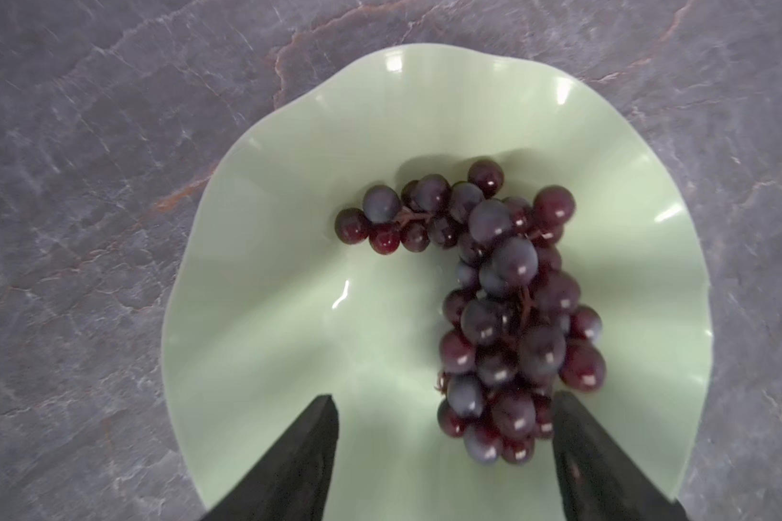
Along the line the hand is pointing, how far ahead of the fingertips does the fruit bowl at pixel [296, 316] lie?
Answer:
6.4 cm
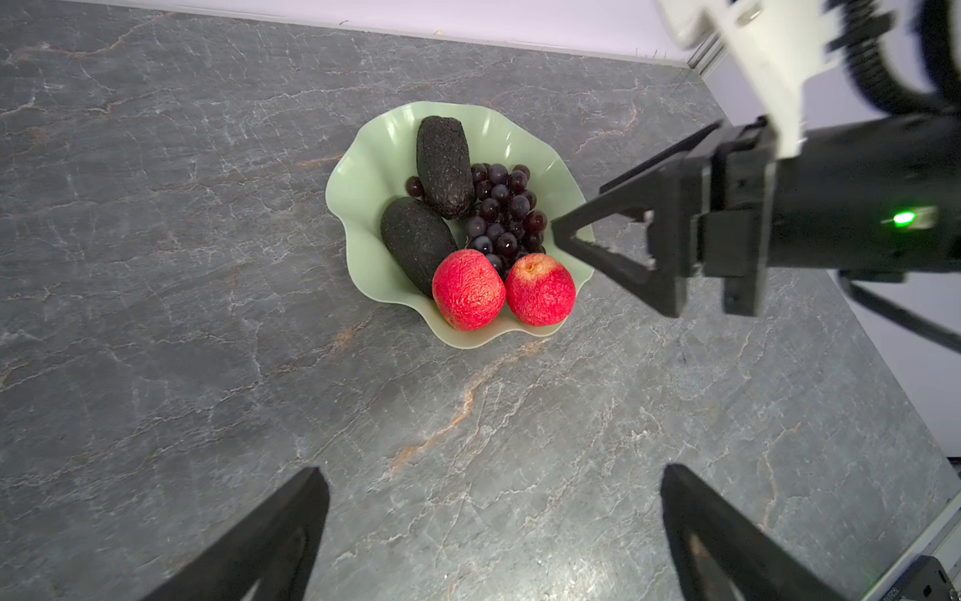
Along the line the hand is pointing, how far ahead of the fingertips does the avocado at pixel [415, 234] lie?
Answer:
20.5 cm
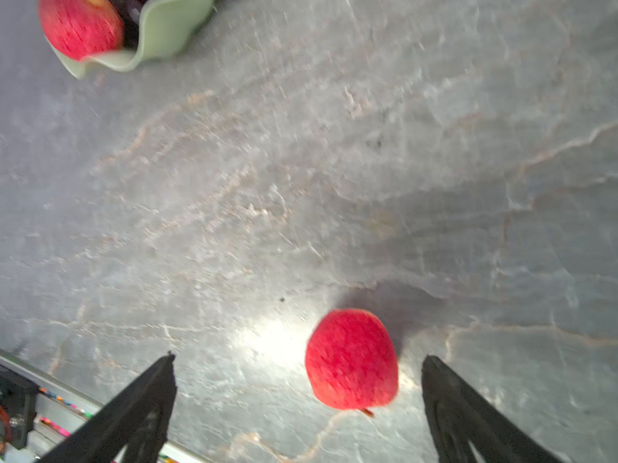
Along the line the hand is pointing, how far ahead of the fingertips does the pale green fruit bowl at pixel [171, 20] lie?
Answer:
19.1 cm
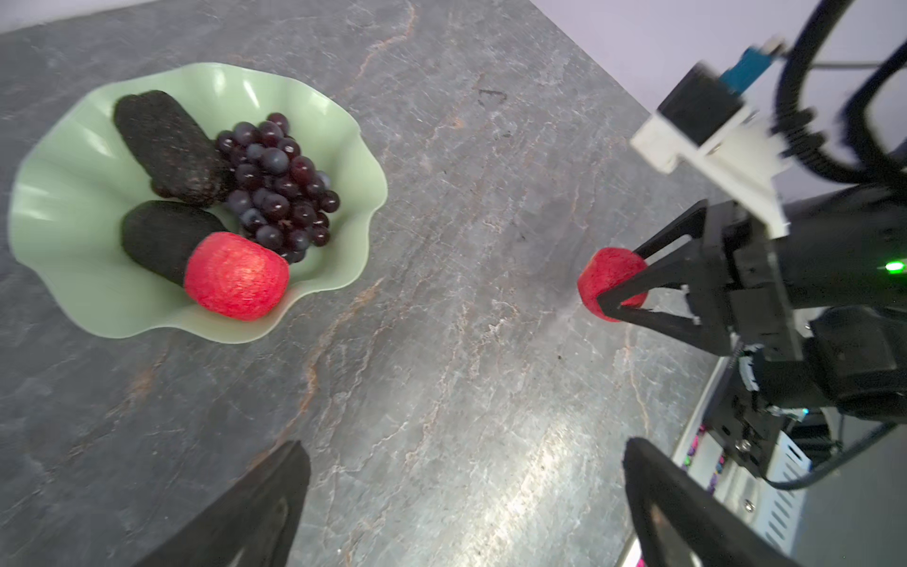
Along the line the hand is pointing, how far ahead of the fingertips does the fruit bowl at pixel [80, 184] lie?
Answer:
16.9 cm
